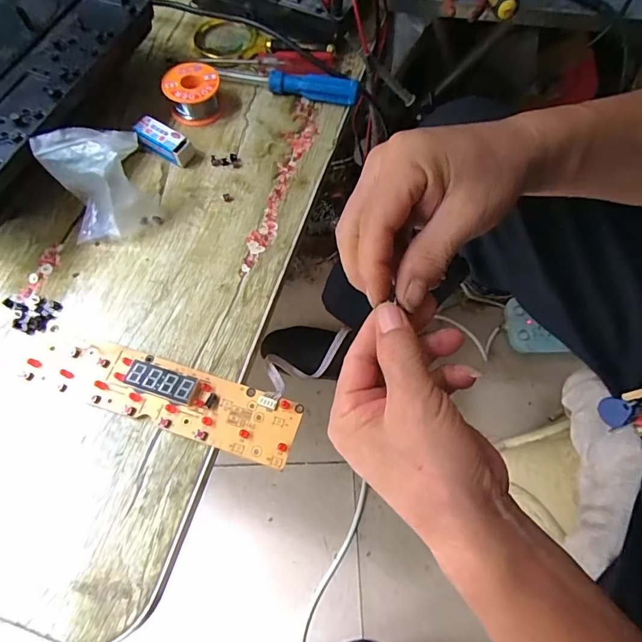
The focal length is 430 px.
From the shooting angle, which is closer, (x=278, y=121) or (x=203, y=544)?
(x=278, y=121)

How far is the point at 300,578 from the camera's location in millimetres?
680

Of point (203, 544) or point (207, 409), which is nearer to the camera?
point (207, 409)

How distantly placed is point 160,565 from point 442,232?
0.882 feet

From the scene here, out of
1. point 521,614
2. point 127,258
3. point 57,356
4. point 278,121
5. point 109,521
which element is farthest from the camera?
point 278,121

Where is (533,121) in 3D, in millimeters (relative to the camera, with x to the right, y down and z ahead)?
(131, -123, 267)

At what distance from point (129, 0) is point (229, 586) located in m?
0.770

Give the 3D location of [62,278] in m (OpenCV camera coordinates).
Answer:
(-0.213, -0.035, 0.358)

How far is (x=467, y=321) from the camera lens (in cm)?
87.2

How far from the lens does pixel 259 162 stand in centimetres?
41.1

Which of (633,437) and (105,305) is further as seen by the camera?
(633,437)

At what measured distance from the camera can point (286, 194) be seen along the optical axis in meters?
0.396

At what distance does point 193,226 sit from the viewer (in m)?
0.380

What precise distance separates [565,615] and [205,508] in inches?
24.11

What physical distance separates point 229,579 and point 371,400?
590 mm

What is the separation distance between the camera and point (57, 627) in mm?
262

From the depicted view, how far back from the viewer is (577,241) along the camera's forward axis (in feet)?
1.211

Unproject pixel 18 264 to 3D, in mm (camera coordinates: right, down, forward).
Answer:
(-252, -47, 361)

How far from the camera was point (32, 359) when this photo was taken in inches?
12.74

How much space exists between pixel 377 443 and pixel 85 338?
24.1cm

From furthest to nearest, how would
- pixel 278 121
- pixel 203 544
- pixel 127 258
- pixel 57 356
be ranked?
pixel 203 544
pixel 278 121
pixel 127 258
pixel 57 356

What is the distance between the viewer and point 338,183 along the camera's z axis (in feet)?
2.723

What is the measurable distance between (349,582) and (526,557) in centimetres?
55.2
